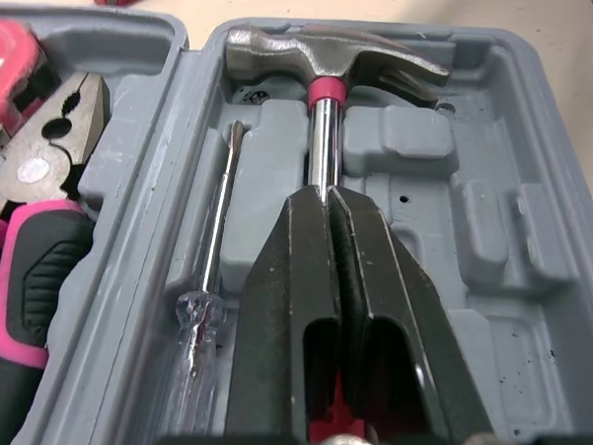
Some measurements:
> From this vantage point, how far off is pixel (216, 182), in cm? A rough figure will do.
roughly 11 centimetres
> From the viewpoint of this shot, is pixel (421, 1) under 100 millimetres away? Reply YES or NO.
NO
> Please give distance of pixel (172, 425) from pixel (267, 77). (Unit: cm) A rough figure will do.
roughly 11 centimetres
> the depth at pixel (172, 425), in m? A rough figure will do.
roughly 0.09 metres
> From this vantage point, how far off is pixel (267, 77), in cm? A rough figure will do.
roughly 14 centimetres
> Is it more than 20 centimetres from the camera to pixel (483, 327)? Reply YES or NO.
NO
